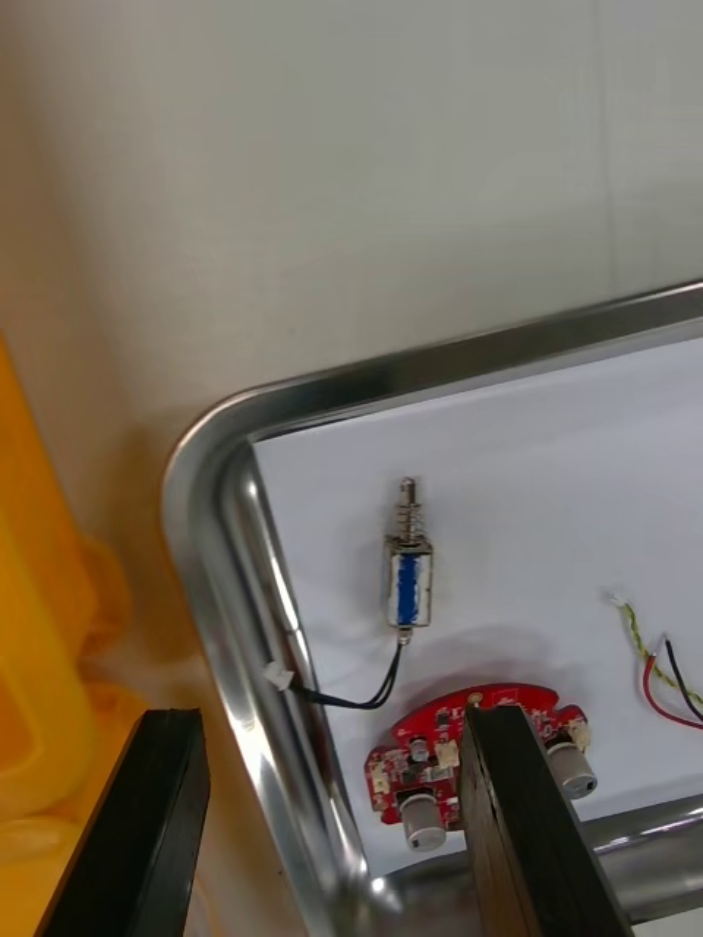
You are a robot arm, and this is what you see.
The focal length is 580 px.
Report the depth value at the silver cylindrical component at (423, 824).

about 225 millimetres

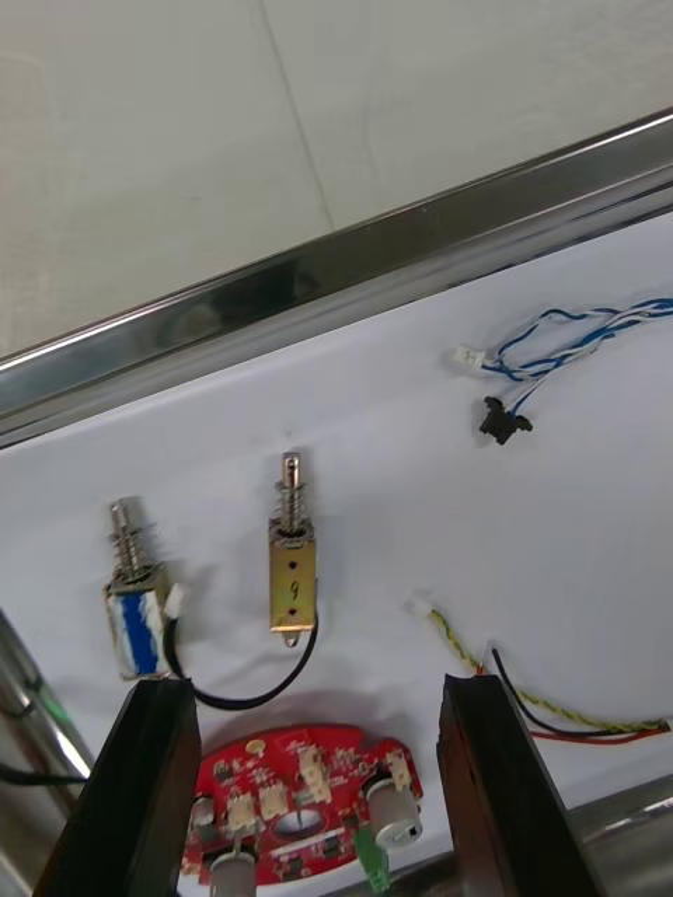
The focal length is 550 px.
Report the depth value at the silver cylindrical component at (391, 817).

about 176 millimetres

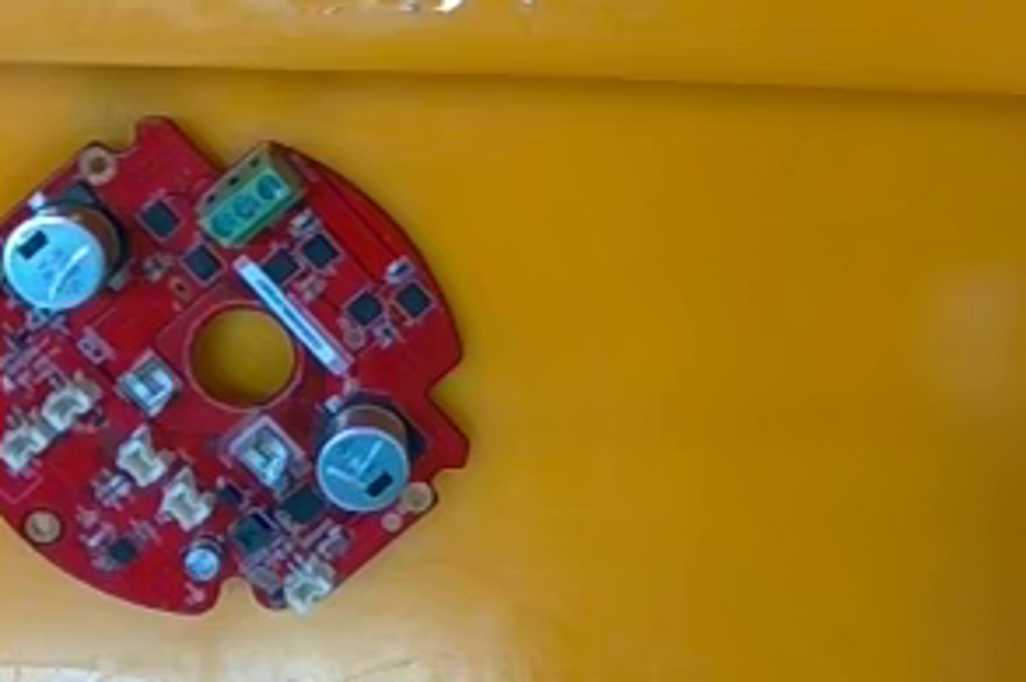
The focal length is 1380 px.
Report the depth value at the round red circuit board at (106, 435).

about 252 millimetres

